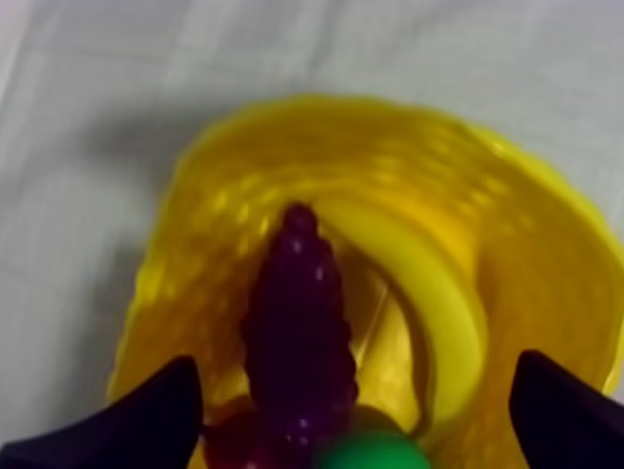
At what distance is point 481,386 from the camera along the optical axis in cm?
24.7

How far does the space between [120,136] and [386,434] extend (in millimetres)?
260

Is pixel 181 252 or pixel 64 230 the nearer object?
pixel 181 252

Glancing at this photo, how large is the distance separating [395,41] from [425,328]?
183 millimetres

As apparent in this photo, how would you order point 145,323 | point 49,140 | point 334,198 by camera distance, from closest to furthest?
point 145,323
point 334,198
point 49,140

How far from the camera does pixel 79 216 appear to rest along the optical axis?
0.320 m

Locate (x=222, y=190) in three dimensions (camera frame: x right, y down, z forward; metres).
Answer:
(-0.043, -0.021, 0.226)

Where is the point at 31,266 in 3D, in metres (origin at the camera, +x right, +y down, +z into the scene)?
(-0.215, 0.024, 0.323)

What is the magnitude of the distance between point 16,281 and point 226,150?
0.237 metres

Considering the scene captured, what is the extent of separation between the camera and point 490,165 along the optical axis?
199mm

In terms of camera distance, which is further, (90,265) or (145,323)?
(90,265)

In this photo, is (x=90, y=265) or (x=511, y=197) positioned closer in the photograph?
(x=511, y=197)

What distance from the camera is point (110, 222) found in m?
0.316

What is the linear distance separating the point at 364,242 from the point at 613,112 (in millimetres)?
196

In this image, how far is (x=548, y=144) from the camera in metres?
0.277

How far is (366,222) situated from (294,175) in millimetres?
47

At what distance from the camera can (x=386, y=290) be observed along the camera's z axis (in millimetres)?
264

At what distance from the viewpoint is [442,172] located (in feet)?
0.739

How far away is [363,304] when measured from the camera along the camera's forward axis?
27.0cm

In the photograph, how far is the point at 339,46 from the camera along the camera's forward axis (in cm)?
29.9

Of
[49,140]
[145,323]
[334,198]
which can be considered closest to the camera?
[145,323]

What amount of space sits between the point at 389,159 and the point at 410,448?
152 mm

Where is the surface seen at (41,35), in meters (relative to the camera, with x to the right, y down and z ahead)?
(-0.228, -0.164, 0.332)
